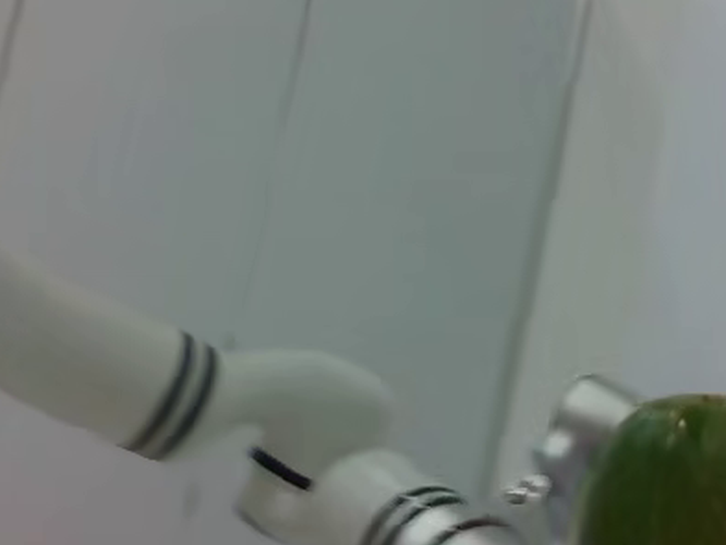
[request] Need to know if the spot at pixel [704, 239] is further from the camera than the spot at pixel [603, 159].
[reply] no
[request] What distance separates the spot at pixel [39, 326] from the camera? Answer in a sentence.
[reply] The depth is 0.53 m.
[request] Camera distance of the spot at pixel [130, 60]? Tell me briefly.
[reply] Approximately 1.37 m.
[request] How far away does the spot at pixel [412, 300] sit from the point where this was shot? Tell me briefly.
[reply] 1.35 m.
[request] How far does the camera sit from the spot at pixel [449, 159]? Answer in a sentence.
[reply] That's 1.38 m.
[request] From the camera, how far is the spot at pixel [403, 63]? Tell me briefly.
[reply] Estimated at 1.39 m.
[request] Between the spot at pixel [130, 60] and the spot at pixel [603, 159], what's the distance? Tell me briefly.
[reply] Just about 0.58 m.
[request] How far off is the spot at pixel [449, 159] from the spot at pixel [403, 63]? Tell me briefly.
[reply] About 0.13 m, straight-line.
